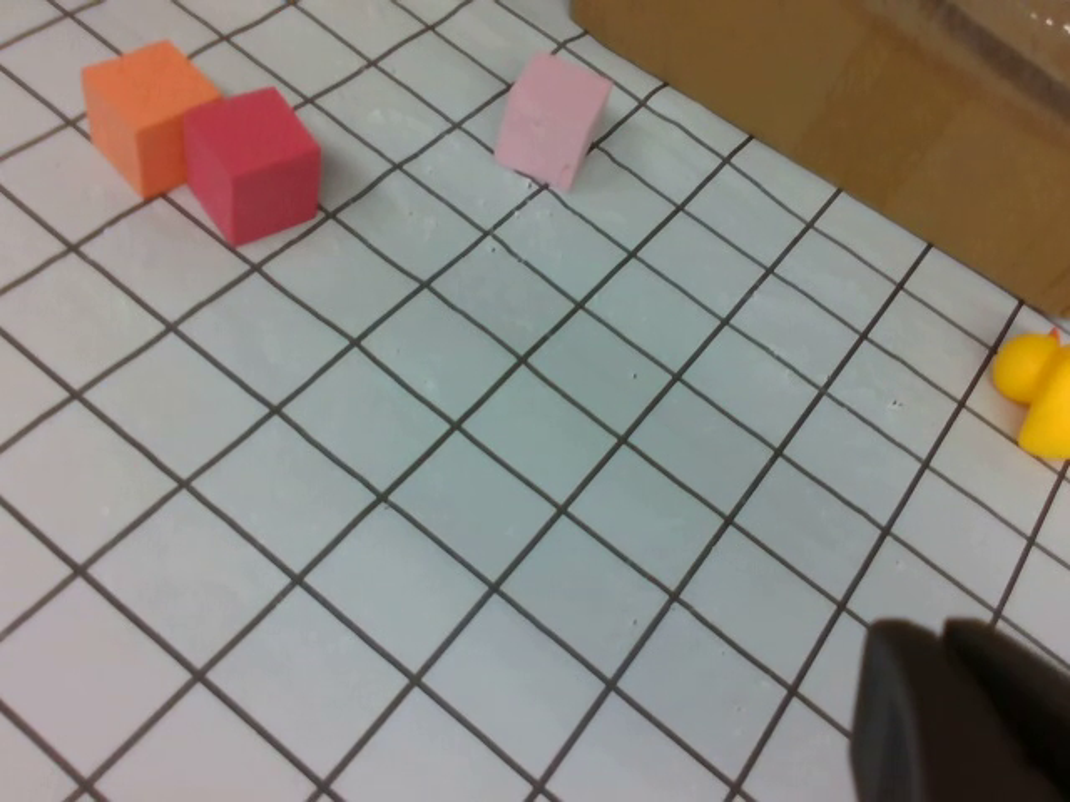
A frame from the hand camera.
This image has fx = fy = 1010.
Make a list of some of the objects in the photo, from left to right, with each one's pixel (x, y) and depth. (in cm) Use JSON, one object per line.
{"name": "orange cube", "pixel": [137, 102], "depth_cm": 35.8}
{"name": "pink block", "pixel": [253, 166], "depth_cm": 35.4}
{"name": "pink block", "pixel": [552, 112], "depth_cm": 41.4}
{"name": "brown cardboard box", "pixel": [950, 119], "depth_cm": 42.2}
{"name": "yellow rubber duck", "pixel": [1034, 371], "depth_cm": 41.4}

